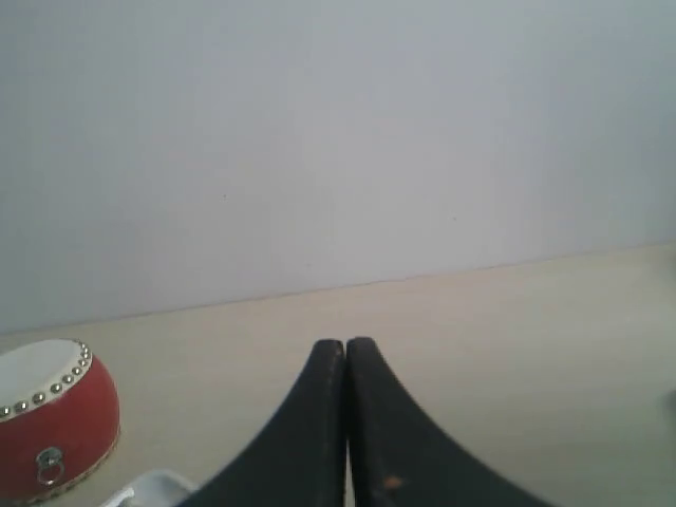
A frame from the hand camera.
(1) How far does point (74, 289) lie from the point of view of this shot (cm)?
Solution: 78.3
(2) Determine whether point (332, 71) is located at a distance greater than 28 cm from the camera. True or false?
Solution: true
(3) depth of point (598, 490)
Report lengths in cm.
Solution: 37.4
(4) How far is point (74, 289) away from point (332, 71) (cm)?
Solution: 50.0
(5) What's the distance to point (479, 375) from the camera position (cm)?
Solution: 51.5
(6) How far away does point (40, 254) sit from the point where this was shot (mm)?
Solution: 763
